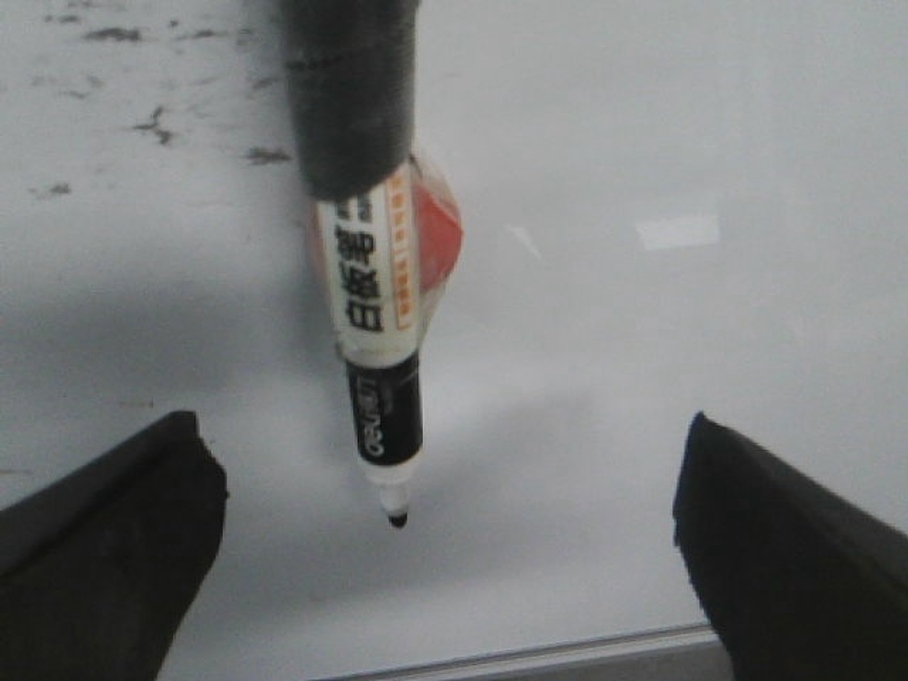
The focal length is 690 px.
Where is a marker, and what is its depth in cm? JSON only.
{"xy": [366, 230], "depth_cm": 10.8}
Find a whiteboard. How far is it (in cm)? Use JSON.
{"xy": [676, 173], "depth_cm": 13.9}
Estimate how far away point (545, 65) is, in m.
0.12
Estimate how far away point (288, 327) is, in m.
0.15
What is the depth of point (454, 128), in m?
0.13
